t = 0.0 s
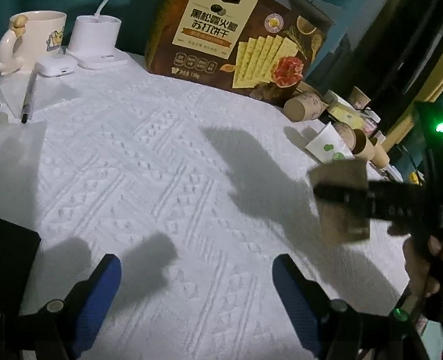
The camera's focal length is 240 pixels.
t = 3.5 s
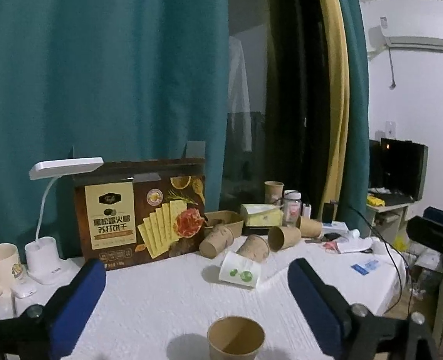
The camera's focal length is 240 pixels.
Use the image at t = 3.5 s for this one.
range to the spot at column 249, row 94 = 158 centimeters
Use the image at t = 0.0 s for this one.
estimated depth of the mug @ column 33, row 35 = 21 centimeters
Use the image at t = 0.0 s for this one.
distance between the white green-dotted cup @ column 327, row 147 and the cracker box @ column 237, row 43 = 25 centimeters
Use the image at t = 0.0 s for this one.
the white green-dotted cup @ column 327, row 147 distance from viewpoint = 39 centimeters
